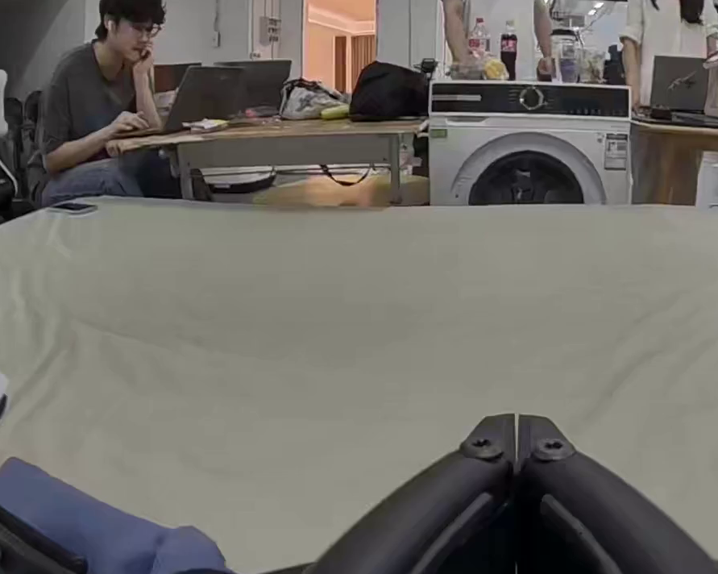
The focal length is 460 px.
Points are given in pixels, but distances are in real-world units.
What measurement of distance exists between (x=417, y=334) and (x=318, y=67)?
21.797 feet

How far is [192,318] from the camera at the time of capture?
54.7 cm

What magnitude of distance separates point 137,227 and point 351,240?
1.662ft

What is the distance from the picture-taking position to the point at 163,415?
1.259ft

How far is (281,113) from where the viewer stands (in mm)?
1457

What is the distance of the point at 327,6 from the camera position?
5.894 metres

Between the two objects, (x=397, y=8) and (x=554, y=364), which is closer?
(x=554, y=364)

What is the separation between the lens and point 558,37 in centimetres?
117.8

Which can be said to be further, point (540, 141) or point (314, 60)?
point (314, 60)

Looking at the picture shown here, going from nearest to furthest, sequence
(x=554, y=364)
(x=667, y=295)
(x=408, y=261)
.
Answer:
(x=554, y=364) → (x=667, y=295) → (x=408, y=261)

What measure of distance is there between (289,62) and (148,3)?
573 millimetres

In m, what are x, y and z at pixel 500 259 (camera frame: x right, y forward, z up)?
(0.204, 0.646, 0.039)

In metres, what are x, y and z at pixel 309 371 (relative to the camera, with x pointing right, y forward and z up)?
(-0.048, 0.432, -0.078)

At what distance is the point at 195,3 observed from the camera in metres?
5.234

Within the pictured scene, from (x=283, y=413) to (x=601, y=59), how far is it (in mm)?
1336

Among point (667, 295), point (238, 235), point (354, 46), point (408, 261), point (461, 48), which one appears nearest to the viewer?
point (667, 295)

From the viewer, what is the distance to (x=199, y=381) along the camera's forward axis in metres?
0.428

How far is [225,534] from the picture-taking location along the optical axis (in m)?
0.270

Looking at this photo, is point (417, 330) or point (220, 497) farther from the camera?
point (417, 330)

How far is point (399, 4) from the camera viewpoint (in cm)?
536.2

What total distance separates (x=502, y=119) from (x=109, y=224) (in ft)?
3.416

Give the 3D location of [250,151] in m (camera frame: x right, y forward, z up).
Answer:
(-0.339, 1.327, 0.382)

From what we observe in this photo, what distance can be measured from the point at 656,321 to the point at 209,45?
6612mm
